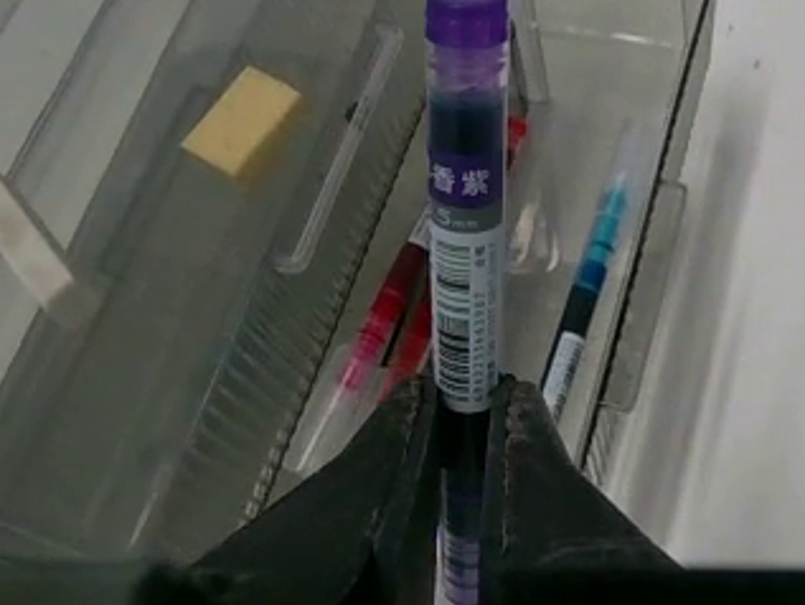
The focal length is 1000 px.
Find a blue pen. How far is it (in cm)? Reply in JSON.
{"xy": [618, 174], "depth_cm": 40.3}
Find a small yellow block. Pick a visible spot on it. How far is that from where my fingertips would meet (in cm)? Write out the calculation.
Where the fingertips would meet: pixel (470, 404), depth ~ 14.9 cm
Small yellow block: pixel (234, 135), depth ~ 29.7 cm
Forward = object depth - fingertip depth = 29.7 - 14.9 = 14.8 cm
Right of the fingertips ~ -7.6 cm
Down from the fingertips ~ -6.3 cm
Distance = sqrt(forward**2 + right**2 + down**2) = sqrt(14.8**2 + (-7.6)**2 + (-6.3)**2) = 17.8 cm
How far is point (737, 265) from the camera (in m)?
0.385
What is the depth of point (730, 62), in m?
0.423
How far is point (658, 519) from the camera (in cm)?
35.0
